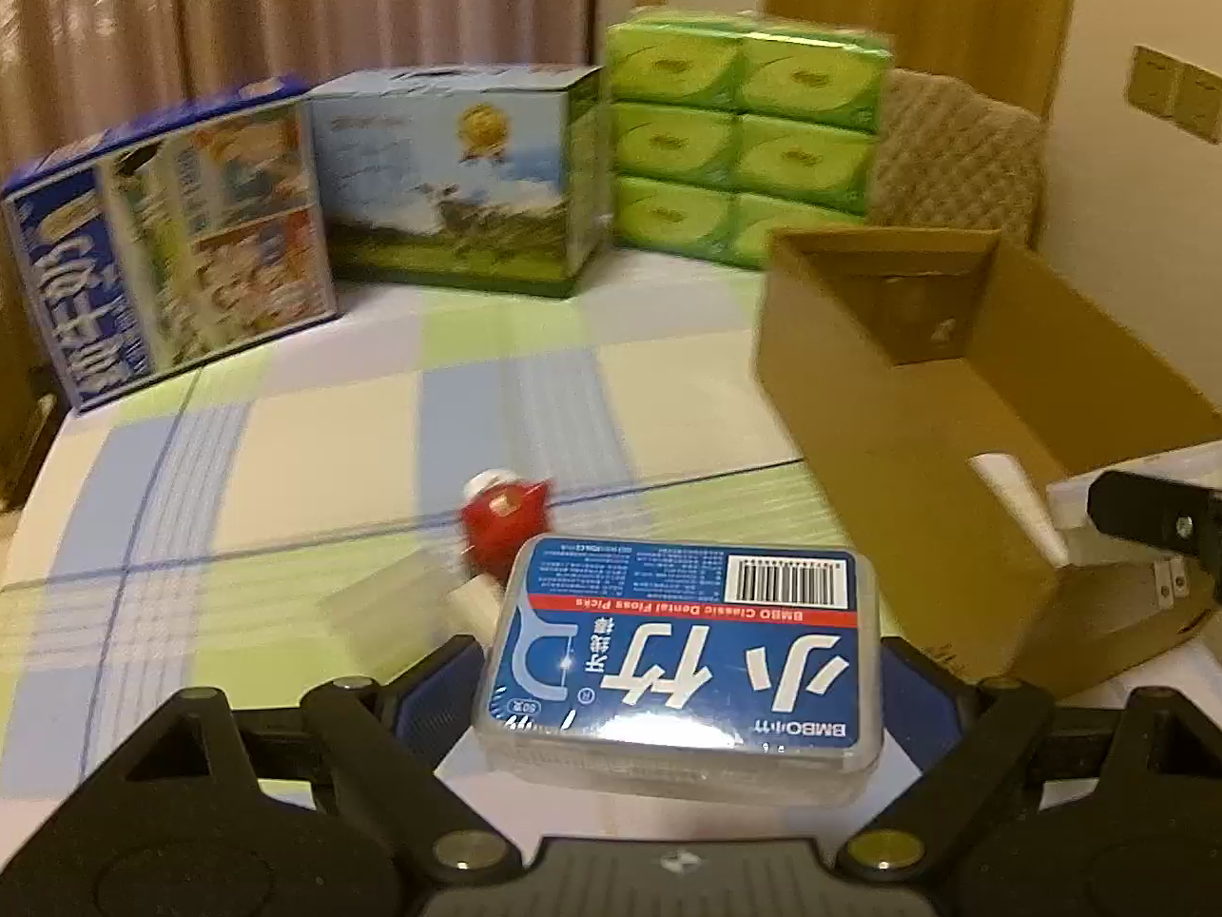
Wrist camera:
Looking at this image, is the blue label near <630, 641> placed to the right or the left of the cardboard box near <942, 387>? left
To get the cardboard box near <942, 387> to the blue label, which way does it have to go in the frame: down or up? down
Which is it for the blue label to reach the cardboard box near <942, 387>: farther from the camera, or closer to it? farther
